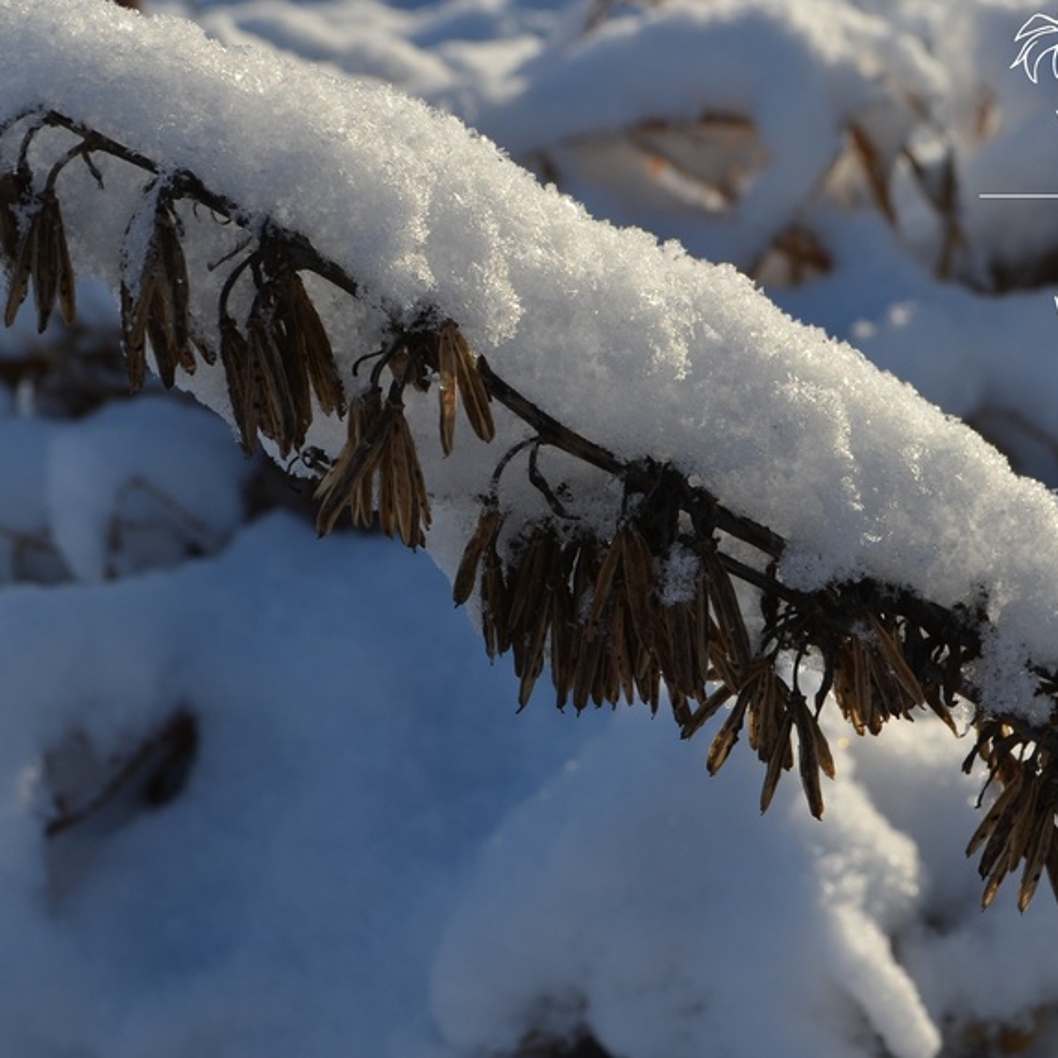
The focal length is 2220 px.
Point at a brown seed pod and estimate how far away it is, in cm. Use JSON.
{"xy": [159, 304], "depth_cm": 35.2}
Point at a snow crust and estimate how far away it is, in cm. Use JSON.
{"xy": [629, 352], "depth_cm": 37.2}
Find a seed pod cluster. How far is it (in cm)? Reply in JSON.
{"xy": [552, 559], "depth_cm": 37.1}
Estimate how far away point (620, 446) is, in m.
0.37
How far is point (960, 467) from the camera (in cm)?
38.8
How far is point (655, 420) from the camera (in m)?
0.37
